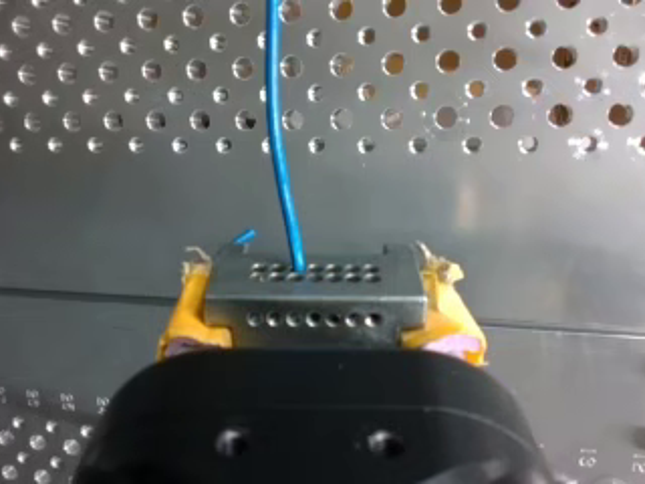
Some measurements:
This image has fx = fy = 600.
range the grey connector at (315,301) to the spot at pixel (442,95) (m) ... 0.138
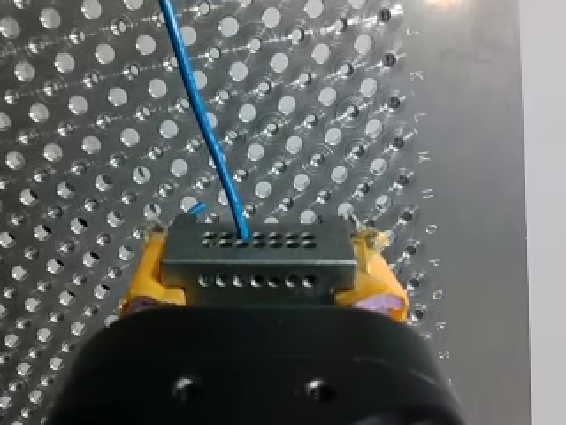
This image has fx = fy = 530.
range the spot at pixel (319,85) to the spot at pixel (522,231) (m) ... 0.135
